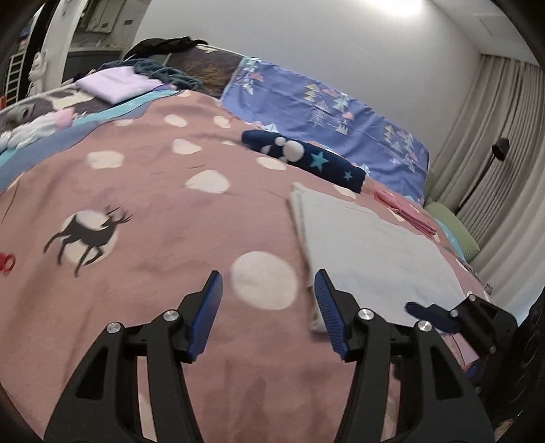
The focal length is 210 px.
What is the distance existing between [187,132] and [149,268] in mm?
434

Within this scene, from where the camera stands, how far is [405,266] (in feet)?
1.041

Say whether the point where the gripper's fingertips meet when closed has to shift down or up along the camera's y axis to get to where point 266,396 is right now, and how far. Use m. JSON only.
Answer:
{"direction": "down", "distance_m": 0.087}

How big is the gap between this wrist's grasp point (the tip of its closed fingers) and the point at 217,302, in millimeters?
38

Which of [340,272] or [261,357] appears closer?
[261,357]

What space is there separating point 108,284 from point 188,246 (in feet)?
0.295

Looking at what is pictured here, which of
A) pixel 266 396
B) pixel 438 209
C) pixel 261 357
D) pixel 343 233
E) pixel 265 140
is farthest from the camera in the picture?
pixel 438 209

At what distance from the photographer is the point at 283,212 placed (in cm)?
30.2

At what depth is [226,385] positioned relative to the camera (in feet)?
0.359

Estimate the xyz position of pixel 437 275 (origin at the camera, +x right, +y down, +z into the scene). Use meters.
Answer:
(0.372, 0.117, 0.345)

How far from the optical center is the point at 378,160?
1167 mm

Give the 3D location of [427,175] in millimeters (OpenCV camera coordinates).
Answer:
(1196, -357, 1229)

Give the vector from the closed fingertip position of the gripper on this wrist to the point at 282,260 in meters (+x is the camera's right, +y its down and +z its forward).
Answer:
(0.014, 0.006, 0.096)

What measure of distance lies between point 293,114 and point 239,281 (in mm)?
1106

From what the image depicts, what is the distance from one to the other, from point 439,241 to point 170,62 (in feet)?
5.896

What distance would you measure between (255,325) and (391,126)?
1496 mm

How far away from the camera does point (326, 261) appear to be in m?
0.242

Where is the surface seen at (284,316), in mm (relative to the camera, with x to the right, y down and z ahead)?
(13, 82, 172)

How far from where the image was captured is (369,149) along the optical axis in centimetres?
115.1

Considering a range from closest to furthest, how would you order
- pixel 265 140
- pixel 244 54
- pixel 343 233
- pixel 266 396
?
1. pixel 266 396
2. pixel 343 233
3. pixel 265 140
4. pixel 244 54

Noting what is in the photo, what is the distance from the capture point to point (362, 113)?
110.1cm

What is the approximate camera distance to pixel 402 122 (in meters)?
1.245

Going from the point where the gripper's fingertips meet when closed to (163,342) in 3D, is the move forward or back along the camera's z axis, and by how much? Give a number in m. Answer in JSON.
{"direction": "back", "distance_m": 0.073}

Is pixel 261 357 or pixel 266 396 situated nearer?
pixel 266 396

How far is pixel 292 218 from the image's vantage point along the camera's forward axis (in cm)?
29.8

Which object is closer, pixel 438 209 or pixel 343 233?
pixel 343 233

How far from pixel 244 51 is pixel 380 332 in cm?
149.0
